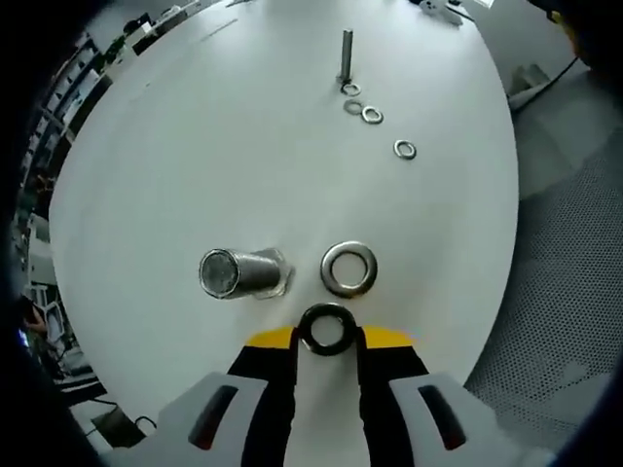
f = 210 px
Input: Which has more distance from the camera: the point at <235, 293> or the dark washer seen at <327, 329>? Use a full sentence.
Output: Depth comparison of the dark washer seen at <327, 329> and the point at <235, 293>: the farther is the dark washer seen at <327, 329>.
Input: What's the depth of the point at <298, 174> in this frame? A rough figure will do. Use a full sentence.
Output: From the lens, the point at <298, 174> is about 14 cm away.
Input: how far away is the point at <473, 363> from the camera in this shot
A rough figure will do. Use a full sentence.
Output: The distance from the camera to the point at <473, 363> is 11 cm.
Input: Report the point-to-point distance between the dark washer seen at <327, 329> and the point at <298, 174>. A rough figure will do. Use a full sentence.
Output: Measured in 3D, the distance from the dark washer seen at <327, 329> to the point at <298, 174> is 11 cm.
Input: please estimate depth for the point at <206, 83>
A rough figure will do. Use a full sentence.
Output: Measured from the camera, the point at <206, 83> is 17 cm away.
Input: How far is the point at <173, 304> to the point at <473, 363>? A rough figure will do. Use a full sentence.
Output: The 3D distance between the point at <173, 304> and the point at <473, 363> comes to 25 cm.
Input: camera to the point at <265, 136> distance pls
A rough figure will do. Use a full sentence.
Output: The camera is separated from the point at <265, 136> by 15 cm.
